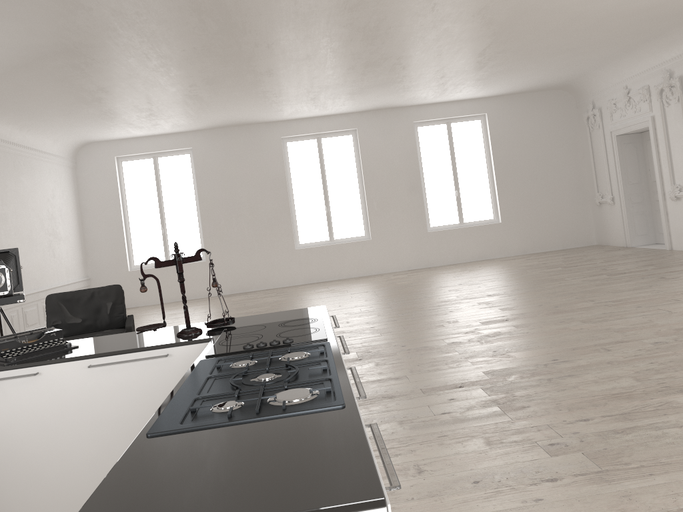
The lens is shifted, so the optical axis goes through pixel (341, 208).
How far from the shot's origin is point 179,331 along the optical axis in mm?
3207

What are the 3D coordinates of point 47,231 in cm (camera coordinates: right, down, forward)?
(-571, 44, 1145)

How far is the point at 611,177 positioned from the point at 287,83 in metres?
7.64

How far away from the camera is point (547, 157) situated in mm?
14107

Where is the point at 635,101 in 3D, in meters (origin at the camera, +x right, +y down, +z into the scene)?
(5.90, -2.16, 11.81)

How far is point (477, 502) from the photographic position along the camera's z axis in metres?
2.72

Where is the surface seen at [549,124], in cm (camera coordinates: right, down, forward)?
(500, -203, 1414)

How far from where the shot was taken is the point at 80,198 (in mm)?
13327

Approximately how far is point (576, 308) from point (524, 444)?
3980 mm

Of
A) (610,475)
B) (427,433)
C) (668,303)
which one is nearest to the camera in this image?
(610,475)

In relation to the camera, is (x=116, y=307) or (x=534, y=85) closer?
(x=116, y=307)

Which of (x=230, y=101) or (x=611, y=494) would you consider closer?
(x=611, y=494)

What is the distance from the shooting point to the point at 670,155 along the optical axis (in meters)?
10.9

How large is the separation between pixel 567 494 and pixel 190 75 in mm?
7736

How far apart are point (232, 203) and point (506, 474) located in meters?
11.2

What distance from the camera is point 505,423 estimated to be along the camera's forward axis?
3630 mm

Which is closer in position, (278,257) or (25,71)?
(25,71)

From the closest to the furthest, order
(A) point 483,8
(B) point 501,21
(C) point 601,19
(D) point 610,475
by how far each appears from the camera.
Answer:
(D) point 610,475
(A) point 483,8
(B) point 501,21
(C) point 601,19

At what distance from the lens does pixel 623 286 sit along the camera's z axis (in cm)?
794

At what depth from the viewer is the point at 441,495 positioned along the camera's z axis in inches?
111

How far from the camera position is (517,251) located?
13997mm

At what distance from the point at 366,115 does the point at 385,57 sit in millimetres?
4547

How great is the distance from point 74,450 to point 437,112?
12189mm
